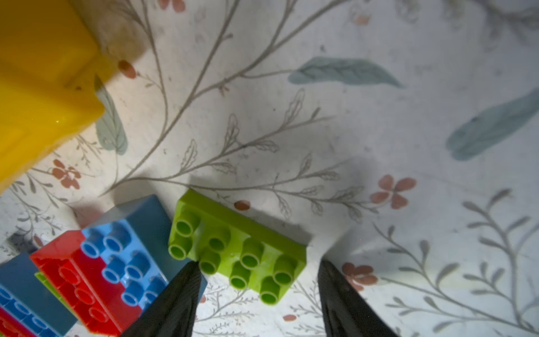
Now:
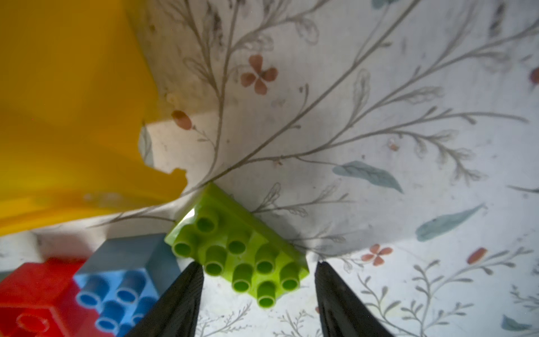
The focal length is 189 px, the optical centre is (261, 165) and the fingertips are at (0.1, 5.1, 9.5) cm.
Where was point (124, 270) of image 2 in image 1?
[111, 222]
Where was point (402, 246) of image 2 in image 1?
[431, 173]
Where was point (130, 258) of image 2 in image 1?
[120, 214]
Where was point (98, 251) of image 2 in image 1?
[105, 213]
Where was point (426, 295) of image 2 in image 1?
[503, 252]
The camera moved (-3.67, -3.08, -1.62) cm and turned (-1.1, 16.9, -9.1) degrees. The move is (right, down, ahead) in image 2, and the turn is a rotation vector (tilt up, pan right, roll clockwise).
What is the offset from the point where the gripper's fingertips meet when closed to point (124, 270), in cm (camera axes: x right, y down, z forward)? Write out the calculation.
Same point in image 1: (111, 222)
Lens distortion: small
Without the rotation = (111, 222) rotated by (1.1, -16.9, 9.1) degrees = (-22, 200)
Disparity in x = -22 - 124 = -146 px
Pixels from centre = -22 - 261 = -283 px
Depth = (focal length × move right - pixels from centre × move ahead) / disparity = (189 × (-3.67) - (-283) × (-1.62)) / (-146) = (-693.63 - 458.46) / (-146) = -1152.09 / (-146) = 7.9 cm
Right of the camera ≈ -5.7 cm
Down from the camera ≈ 4.1 cm
From the fingertips = (right, down, depth) - fingertips = (-5.7, 4.1, 7.9) - (0.1, 5.1, 9.5) = (-5.8, -1.0, -1.6) cm
Would closing now pinch that exact spot? no
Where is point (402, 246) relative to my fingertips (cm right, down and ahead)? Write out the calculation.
Same point in image 1: (431, 173)
Lens distortion: small, but non-square pixels can throw off triangulation
Estimated depth ≈ 10.0 cm
Right of the camera ≈ 7.5 cm
Down from the camera ≈ 4.0 cm
From the fingertips = (right, down, depth) - fingertips = (7.5, 4.0, 10.0) - (0.1, 5.1, 9.5) = (7.4, -1.1, 0.5) cm
Would closing now pinch that exact spot? no
